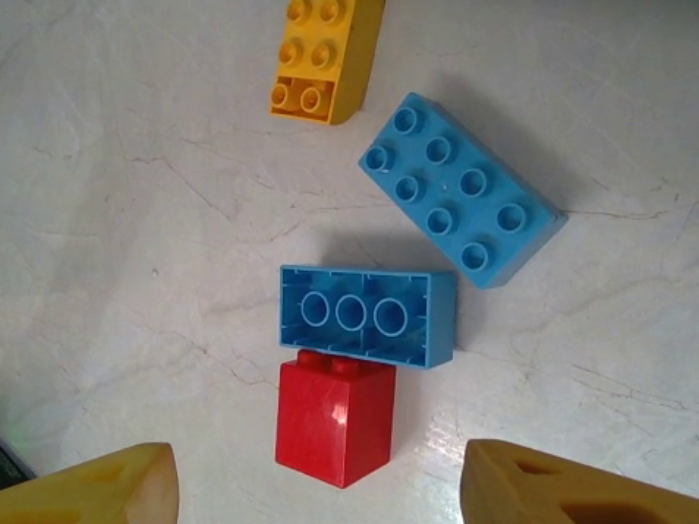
To shift the view from the blue lego at [466, 199] toward the red block at [336, 400], should the camera pan right or left?
left
Rotate the picture so its left edge becomes the top. Is the blue lego at [466, 199] now above or below the red block at [336, 400]?
below
If the image is read out row by row starting from the top, is the blue lego at [466, 199] reached before the red block at [336, 400]?
yes
